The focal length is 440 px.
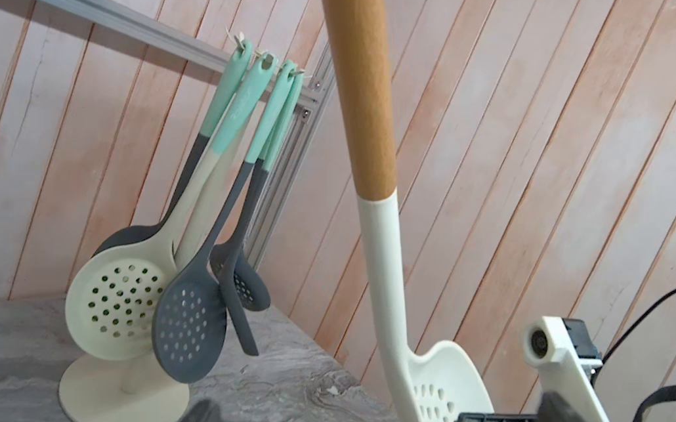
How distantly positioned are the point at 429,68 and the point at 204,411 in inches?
30.47

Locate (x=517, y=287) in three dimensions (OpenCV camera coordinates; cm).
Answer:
(29.4, 11.5, 70.8)

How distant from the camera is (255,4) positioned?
70.6cm

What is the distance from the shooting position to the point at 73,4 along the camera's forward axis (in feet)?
1.642

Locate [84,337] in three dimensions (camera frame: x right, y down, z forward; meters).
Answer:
(-0.229, 0.105, 0.446)

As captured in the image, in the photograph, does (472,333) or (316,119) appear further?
(316,119)

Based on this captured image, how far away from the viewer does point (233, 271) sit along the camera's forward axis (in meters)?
0.516

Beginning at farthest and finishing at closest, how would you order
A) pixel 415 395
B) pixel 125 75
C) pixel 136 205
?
1. pixel 136 205
2. pixel 125 75
3. pixel 415 395

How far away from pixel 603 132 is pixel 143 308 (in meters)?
0.656

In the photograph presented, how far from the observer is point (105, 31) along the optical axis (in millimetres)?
579

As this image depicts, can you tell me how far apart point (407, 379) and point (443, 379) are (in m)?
0.067

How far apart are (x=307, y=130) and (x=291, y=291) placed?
0.308m

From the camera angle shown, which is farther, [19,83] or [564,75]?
[564,75]

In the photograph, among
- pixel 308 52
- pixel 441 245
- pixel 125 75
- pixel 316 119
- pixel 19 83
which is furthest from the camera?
pixel 316 119

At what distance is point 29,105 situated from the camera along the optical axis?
0.556 m

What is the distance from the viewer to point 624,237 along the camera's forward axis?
2.052ft

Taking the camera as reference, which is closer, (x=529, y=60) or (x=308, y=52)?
(x=529, y=60)

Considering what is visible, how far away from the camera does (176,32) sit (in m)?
0.596

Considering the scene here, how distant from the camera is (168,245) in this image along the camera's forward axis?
0.474m

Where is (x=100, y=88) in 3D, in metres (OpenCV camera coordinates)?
(-0.311, -0.155, 0.605)

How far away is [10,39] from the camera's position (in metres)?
0.510

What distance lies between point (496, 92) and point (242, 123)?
474 millimetres

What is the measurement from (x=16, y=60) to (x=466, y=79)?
63.7 centimetres
